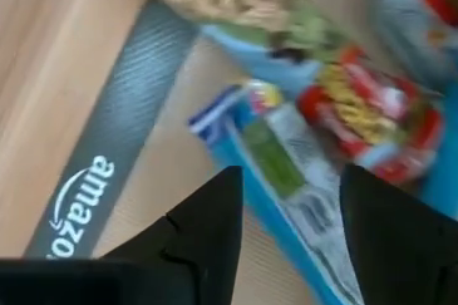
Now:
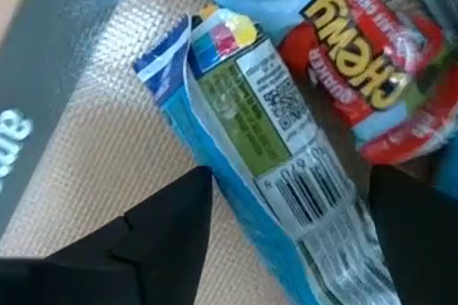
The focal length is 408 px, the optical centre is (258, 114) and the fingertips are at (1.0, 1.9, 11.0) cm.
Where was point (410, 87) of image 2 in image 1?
[397, 128]
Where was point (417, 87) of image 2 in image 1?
[401, 128]
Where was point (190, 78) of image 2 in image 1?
[232, 129]
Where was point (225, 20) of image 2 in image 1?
[258, 88]
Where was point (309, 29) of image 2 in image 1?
[318, 89]
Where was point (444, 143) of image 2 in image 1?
[424, 168]
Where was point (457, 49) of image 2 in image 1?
[428, 101]
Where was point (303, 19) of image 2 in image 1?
[312, 82]
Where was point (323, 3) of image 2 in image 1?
[327, 71]
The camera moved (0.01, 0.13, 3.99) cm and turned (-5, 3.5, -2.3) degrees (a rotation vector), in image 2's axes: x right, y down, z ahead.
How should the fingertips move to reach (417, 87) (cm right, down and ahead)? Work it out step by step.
In image 1: (401, 128)
Lens distortion: small
Corrected for the turn = (401, 128) rotated by (5, -3.5, 2.3) degrees = (374, 98)
Disparity in x = 374 − 417 = -43 px
Pixels from centre = 374 − 258 = 116 px
Depth = (focal length × move right − pixels from centre × move ahead) ÷ disparity = (408 × 0.01 − 116 × 3.99) ÷ (-43) = (4.08 − 462.84) ÷ (-43) = -458.76 ÷ (-43) = 10.7 cm
Right of the camera = (x − centre x) × depth ÷ focal length = (417 − 258) × 10.7 ÷ 408 = 4.2 cm
Down from the camera = (y − centre y) × depth ÷ focal length = (87 − 114) × 10.7 ÷ 408 = -0.7 cm
Offset = (right, down, depth) − fingertips = (4.2, -0.7, 10.7) − (1.0, 1.9, 11.0) = (3.2, -2.6, -0.3) cm
If I closed now, would that point be between the fingertips? no
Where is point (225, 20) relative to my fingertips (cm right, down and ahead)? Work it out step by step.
In image 1: (258, 88)
Lens distortion: small
Corrected for the turn = (258, 88) rotated by (5, -3.5, 2.3) degrees = (235, 51)
Disparity in y = 51 − 20 = 31 px
Pixels from centre = 51 − 114 = -63 px
Depth = (focal length × move down − pixels from centre × move ahead) ÷ disparity = (408 × 0.13 − (-63) × 3.99) ÷ 31 = (53.04 − (-251.37)) ÷ 31 = 304.41 ÷ 31 = 9.8 cm
Right of the camera = (x − centre x) × depth ÷ focal length = (225 − 258) × 9.8 ÷ 408 = -0.8 cm
Down from the camera = (y − centre y) × depth ÷ focal length = (20 − 114) × 9.8 ÷ 408 = -2.3 cm
Offset = (right, down, depth) − fingertips = (-0.8, -2.3, 9.8) − (1.0, 1.9, 11.0) = (-1.8, -4.2, -1.2) cm
If I closed now, would that point be between the fingertips? no
